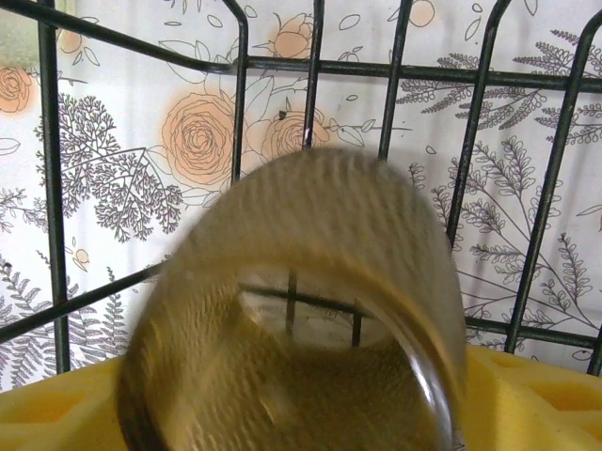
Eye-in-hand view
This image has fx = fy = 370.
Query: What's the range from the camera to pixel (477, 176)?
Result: Depth: 0.137 m.
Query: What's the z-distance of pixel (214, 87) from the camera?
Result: The camera is 0.153 m from pixel (214, 87).
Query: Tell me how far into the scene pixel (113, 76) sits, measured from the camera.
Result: I'd say 0.163 m.
